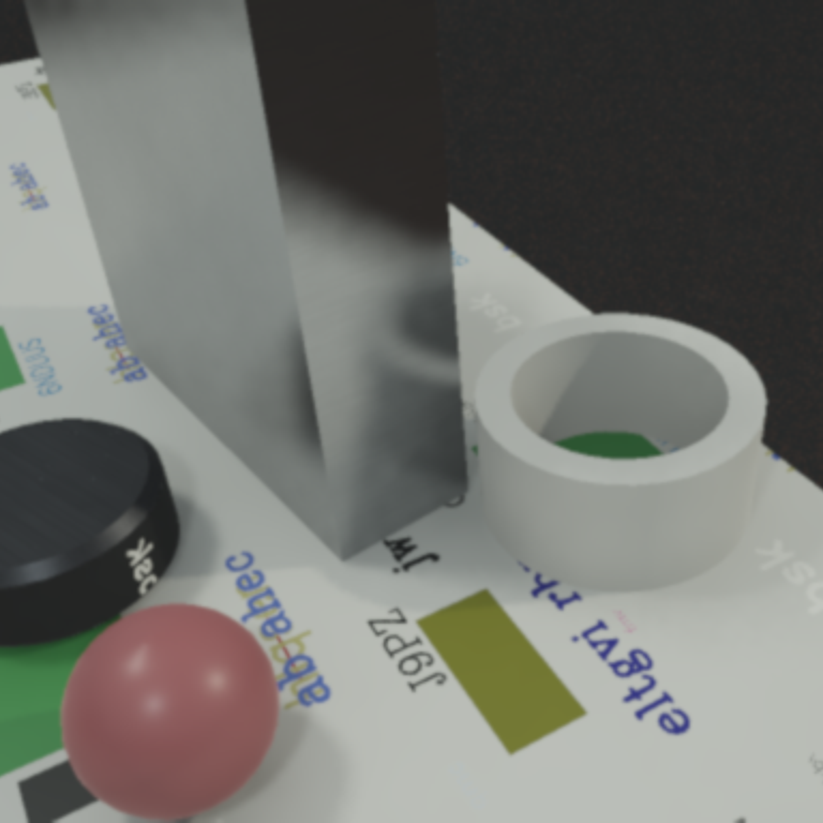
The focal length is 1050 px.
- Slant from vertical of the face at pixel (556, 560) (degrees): 0
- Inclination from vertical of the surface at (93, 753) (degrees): 25
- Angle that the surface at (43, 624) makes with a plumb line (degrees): 0
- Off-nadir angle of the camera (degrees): 53
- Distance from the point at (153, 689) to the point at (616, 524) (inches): 5.8
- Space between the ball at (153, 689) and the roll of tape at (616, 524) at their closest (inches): 3.8
